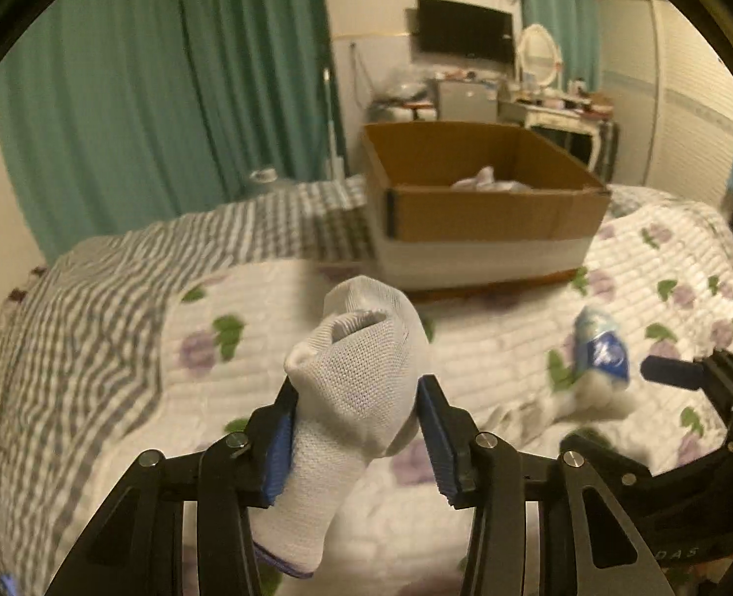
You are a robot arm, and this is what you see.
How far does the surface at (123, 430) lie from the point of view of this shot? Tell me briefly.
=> Roughly 6.1 in.
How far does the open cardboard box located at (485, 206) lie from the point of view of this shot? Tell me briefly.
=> Roughly 7.4 in.
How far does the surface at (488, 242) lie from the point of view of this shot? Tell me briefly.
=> Roughly 8.3 in.
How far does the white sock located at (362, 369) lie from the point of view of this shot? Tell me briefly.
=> Roughly 3.8 in.
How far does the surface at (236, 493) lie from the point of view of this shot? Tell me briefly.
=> Roughly 2.1 in.
